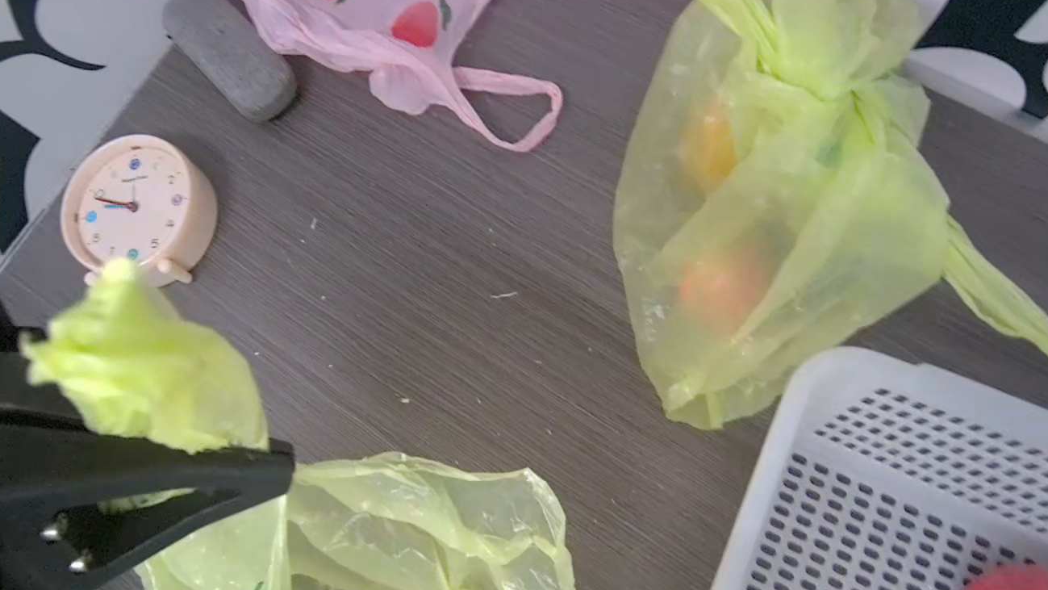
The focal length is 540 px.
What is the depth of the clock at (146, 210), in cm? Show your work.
Actual size: about 13.1 cm
Edges: (61, 207), (215, 213)
Apparent size = sqrt((215 - 61)^2 + (213 - 207)^2) = 154 px
Depth = focal length * actual size / apparent size = 540 * 13.1 / 154 = 45.9 cm
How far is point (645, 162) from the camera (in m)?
0.409
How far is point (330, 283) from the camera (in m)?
0.471
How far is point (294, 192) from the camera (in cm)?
49.1
